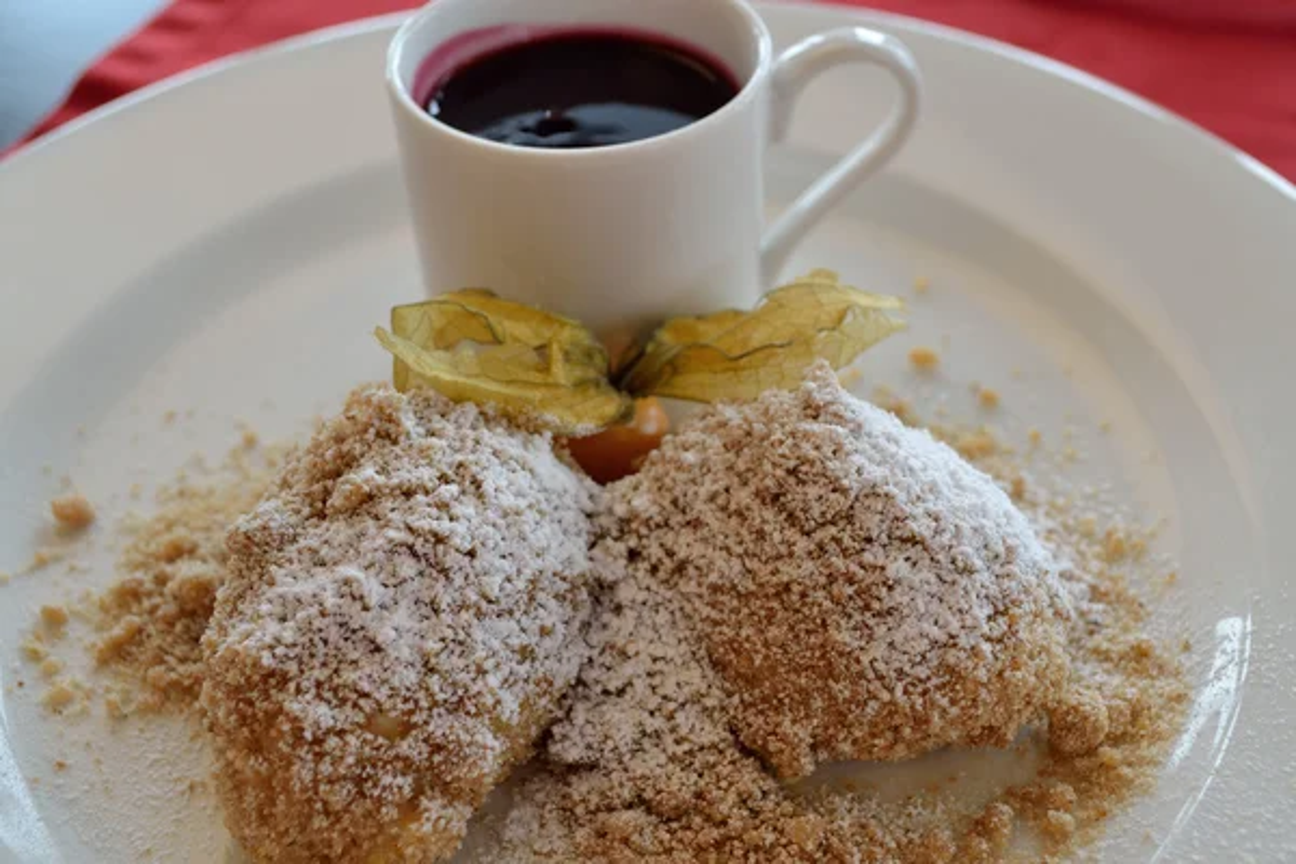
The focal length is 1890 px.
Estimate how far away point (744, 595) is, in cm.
26.3
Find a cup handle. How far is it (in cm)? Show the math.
Location: (854, 160)
Endpoints: (770, 284), (871, 31)
Apparent span = √((871 - 770)² + (284 - 31)²) = 272 px
True span ≈ 4.5 cm
Distance = focal length × true span / apparent span = 1890 × 4.5 / 272 = 31.3 cm
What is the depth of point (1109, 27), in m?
0.407
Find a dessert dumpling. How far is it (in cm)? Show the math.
Location: (845, 579)
Endpoints: (646, 463), (1053, 700)
Apparent span = √((1053 - 646)² + (700 - 463)²) = 471 px
True span ≈ 6.5 cm
Distance = focal length × true span / apparent span = 1890 × 6.5 / 471 = 26.1 cm
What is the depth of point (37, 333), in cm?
32.4
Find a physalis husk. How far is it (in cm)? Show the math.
Location: (761, 342)
Endpoints: (618, 383), (901, 303)
Apparent span = √((901 - 618)² + (383 - 303)²) = 294 px
True span ≈ 4.6 cm
Distance = focal length × true span / apparent span = 1890 × 4.6 / 294 = 29.6 cm
